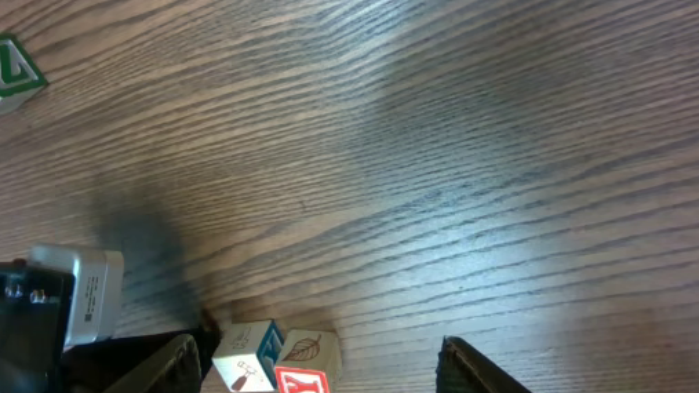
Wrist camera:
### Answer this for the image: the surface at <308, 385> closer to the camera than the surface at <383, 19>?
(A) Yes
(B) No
(B)

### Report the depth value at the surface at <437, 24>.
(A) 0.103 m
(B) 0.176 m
(B)

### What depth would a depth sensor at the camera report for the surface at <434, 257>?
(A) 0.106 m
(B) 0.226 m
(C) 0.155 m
(B)

